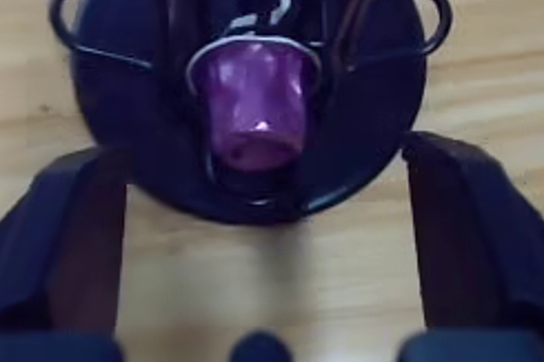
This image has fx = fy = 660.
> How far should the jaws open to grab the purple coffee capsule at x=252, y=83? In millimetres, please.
Around 26 mm
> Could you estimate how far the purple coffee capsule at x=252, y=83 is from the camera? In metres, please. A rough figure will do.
Around 0.17 m
